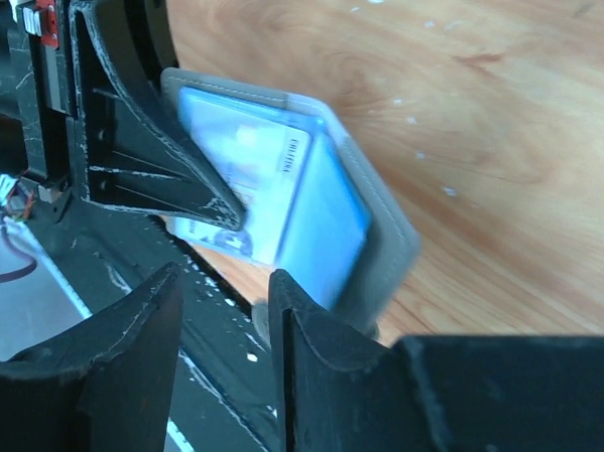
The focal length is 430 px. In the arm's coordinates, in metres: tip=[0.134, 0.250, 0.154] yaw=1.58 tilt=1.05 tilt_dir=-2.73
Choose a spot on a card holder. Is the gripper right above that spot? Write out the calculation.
Card holder: pixel (392, 241)
Going straight down, the gripper lands at: (363, 258)
Offset right in the image ≈ 0.053 m
Offset up in the image ≈ 0.011 m
Image right, in the arm's axes = (cos(yaw), sin(yaw)) = (cos(1.58), sin(1.58)) = (-0.009, 1.000)
Image up, in the arm's axes = (-sin(yaw), cos(yaw)) = (-1.000, -0.009)
Move = offset right · image right + offset up · image up = 0.053 · (-0.009, 1.000) + 0.011 · (-1.000, -0.009) = (-0.011, 0.053) m
New position = tip + move = (0.134, 0.250) + (-0.011, 0.053) = (0.123, 0.303) m
Distance to move = √((-0.011)² + 0.053²) = 0.054 m
Lined up (within 0.02 m)? 0.054 ≥ 0.02, so no
